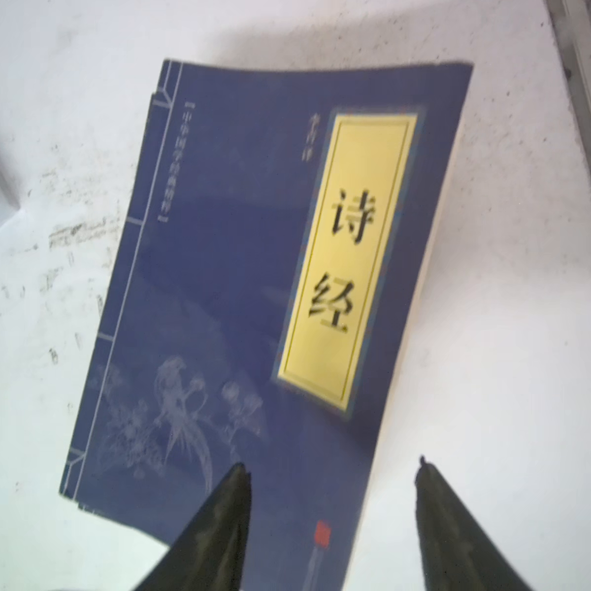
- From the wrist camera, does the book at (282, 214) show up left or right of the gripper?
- Left
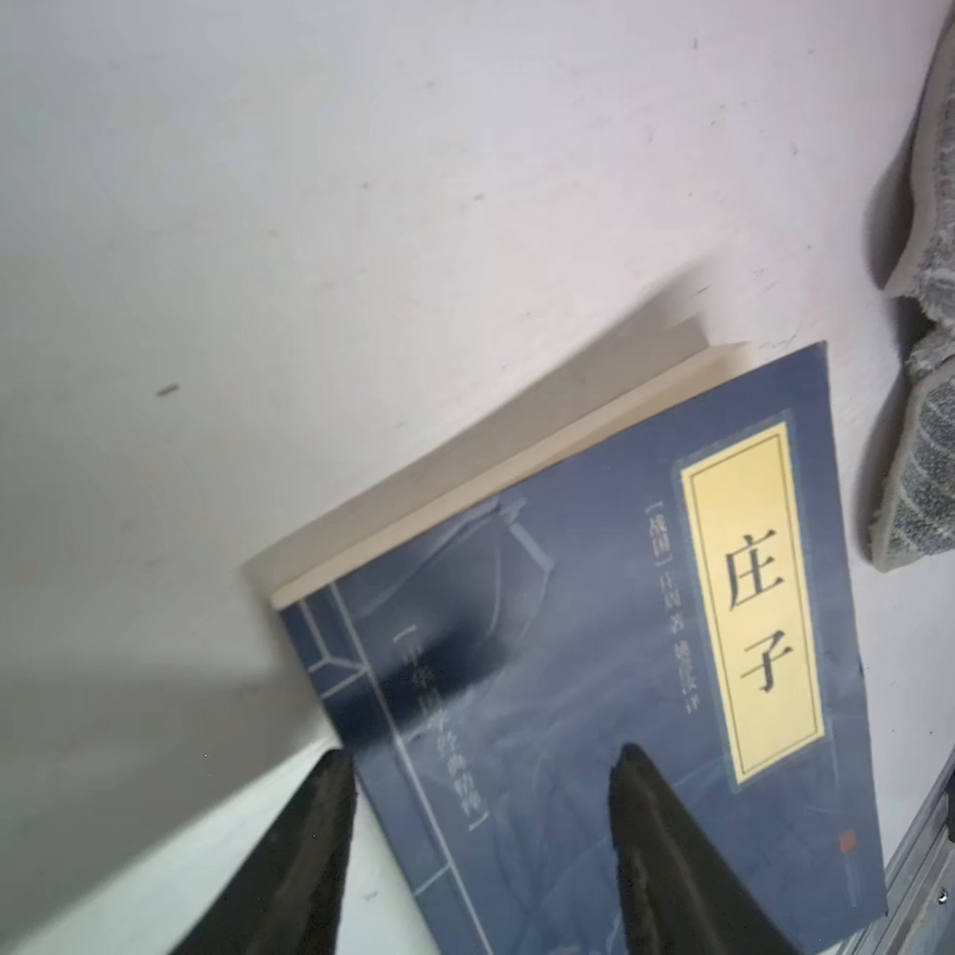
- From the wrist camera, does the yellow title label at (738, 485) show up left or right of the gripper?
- Right
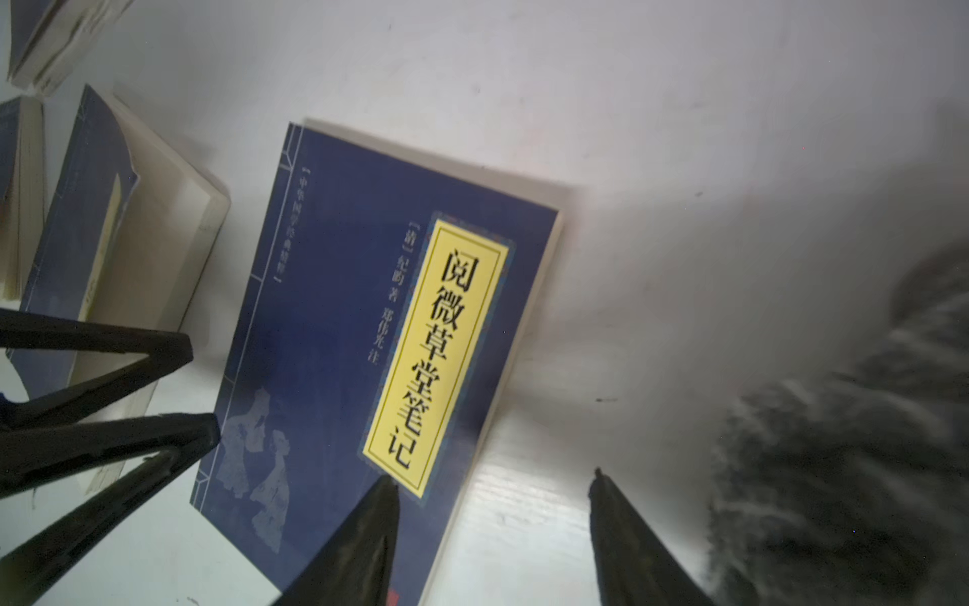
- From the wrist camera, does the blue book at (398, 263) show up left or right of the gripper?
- Left
